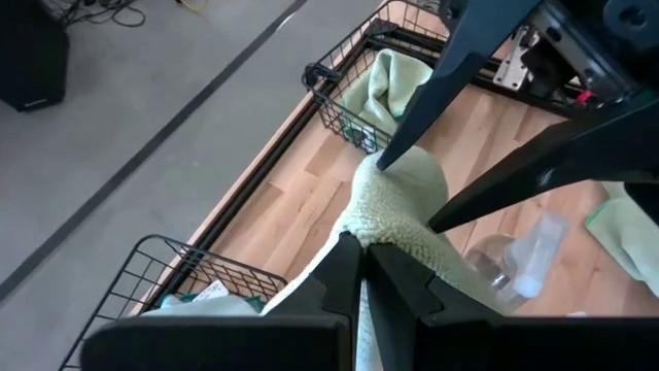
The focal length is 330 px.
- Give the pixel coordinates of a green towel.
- [396, 83]
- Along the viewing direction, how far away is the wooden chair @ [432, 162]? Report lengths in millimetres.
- I can't find the wooden chair in this picture.
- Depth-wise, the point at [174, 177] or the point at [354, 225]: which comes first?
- The point at [354, 225] is in front.
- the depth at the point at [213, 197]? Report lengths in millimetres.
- Roughly 1555 mm from the viewpoint.
